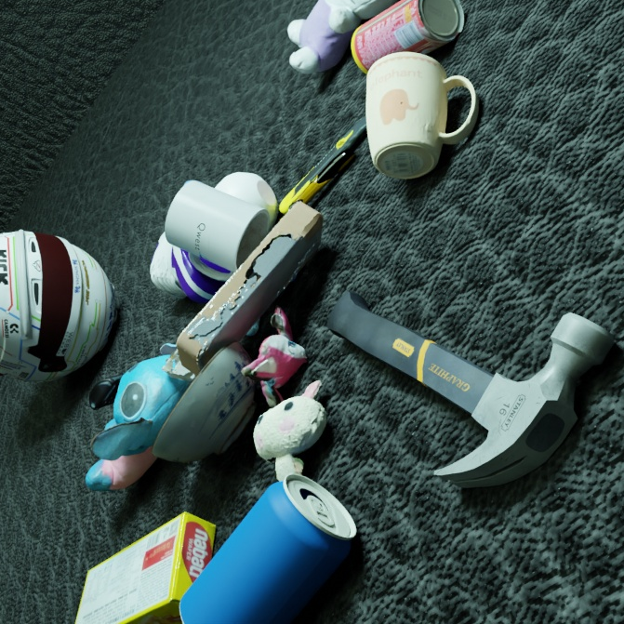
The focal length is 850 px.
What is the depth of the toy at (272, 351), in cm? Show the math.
Edge pixels: (280, 307), (271, 407)
Real size parallel to the image plane ≈ 10.2 cm
Apparent size = √((280 - 271)² + (407 - 307)²) = 100 px
Distance = focal length × real size / apparent size = 850 × 10.2 / 100 = 86.7 cm
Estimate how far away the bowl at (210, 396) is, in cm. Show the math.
Edge pixels: (239, 344), (162, 459)
Real size parallel to the image plane ≈ 14.2 cm
Apparent size = √((239 - 162)² + (459 - 344)²) = 138 px
Distance = focal length × real size / apparent size = 850 × 14.2 / 138 = 87.5 cm
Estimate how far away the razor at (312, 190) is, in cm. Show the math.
Edge pixels: (279, 220), (351, 151)
Real size parallel to the image plane ≈ 12.0 cm
Apparent size = √((351 - 279)² + (220 - 151)²) = 100 px
Distance = focal length × real size / apparent size = 850 × 12.0 / 100 = 102.0 cm
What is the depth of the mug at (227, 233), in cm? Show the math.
Edge pixels: (261, 178), (191, 261)
Real size parallel to the image plane ≈ 13.2 cm
Apparent size = √((261 - 191)² + (261 - 178)²) = 109 px
Distance = focal length × real size / apparent size = 850 × 13.2 / 109 = 102.9 cm
